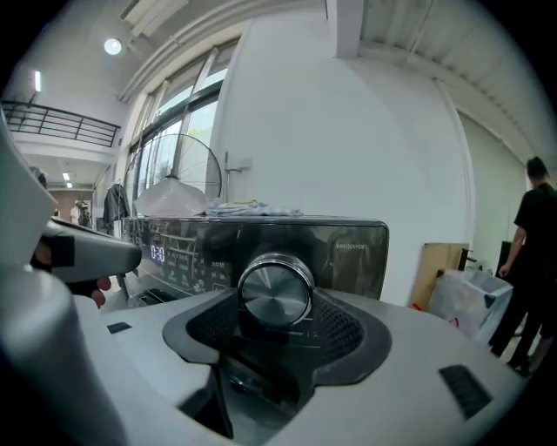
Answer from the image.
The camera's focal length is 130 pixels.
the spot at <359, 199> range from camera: 30 in
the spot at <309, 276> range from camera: 4 in
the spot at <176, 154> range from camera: 53 in
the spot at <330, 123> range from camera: 30 in
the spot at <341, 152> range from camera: 30 in
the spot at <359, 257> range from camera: 4 in
